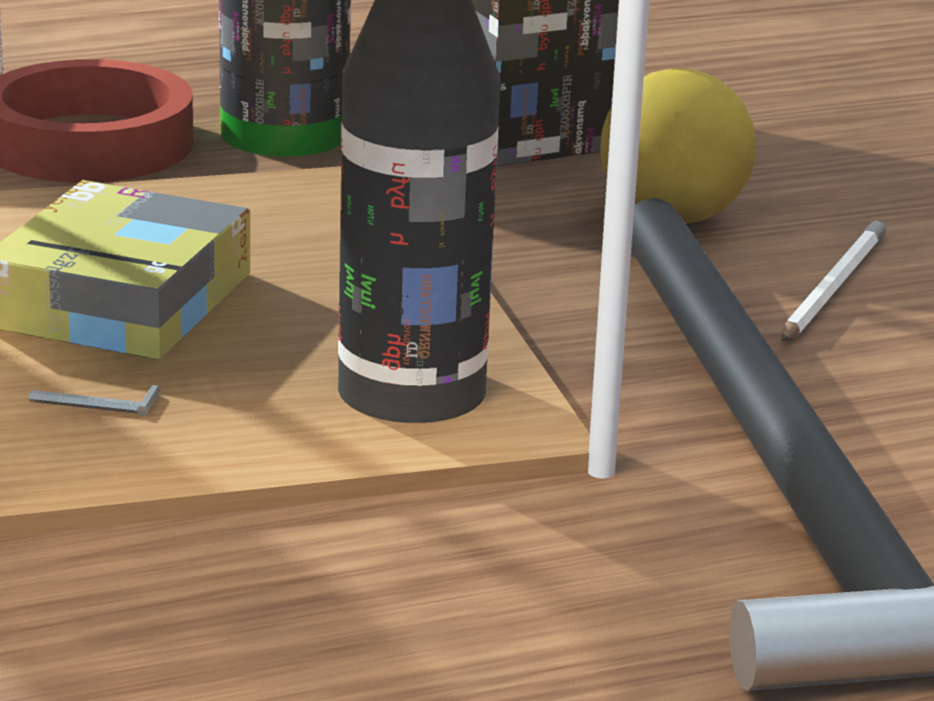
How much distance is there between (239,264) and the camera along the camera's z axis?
931 millimetres

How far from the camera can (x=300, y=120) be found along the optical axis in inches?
42.35

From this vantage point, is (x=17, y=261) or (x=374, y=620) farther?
(x=17, y=261)

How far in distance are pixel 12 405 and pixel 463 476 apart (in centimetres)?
16.3

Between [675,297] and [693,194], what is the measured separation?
9.1cm

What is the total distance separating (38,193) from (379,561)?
32.0cm

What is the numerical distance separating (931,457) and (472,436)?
164 millimetres

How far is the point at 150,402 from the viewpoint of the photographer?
83.7 cm

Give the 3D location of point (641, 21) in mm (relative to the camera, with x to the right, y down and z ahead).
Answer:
(55, -104, 750)

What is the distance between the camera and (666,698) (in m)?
0.702

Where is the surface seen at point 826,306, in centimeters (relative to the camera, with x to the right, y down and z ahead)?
(14.5, -1.8, 95.7)

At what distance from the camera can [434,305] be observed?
81.7 centimetres

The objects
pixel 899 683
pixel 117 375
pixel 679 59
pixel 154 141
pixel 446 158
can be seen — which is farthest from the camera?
pixel 679 59

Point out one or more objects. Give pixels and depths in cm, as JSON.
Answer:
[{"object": "pencil", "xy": [833, 280], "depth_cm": 96.2}, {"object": "hex key", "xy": [97, 401], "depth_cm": 83.5}]

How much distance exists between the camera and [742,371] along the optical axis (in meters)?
0.849

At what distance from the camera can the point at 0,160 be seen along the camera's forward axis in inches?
41.56

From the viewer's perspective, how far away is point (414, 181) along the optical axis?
2.609 ft

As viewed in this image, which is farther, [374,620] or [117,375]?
[117,375]
